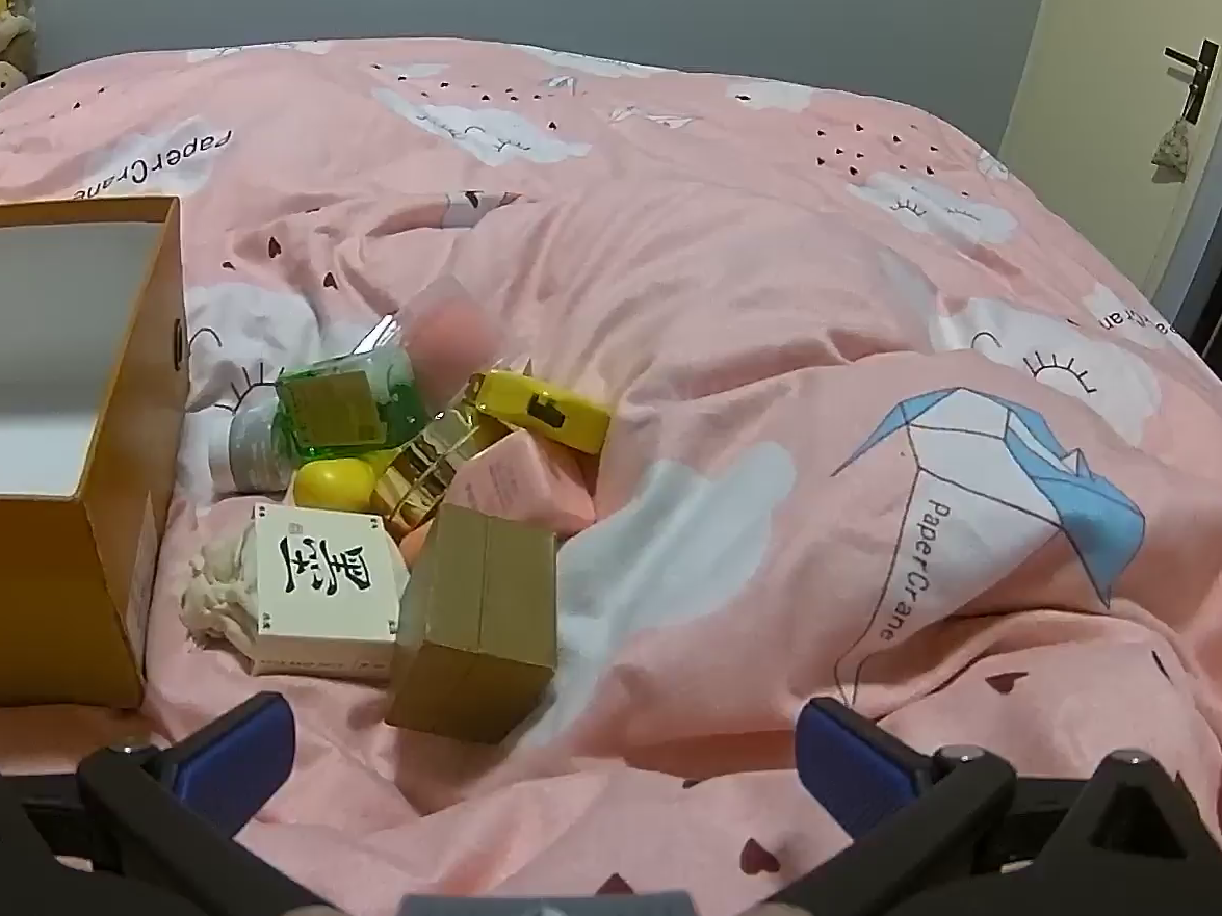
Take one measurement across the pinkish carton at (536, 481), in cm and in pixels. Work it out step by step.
Physical size ≈ 5.0 cm
Endpoints: (467, 463), (590, 496)
Size in the image = √((590 - 467)² + (496 - 463)²) = 127 px
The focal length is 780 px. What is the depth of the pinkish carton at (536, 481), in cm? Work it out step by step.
Depth = focal length · physical size / size in the image = 780 · 5.0 / 127 = 30.7 cm
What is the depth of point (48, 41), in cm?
155.7
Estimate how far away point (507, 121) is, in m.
0.80
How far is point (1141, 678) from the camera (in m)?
0.17
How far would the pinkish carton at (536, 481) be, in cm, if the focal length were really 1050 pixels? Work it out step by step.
Depth = focal length · physical size / size in the image = 1050 · 5.0 / 127 = 41.3 cm
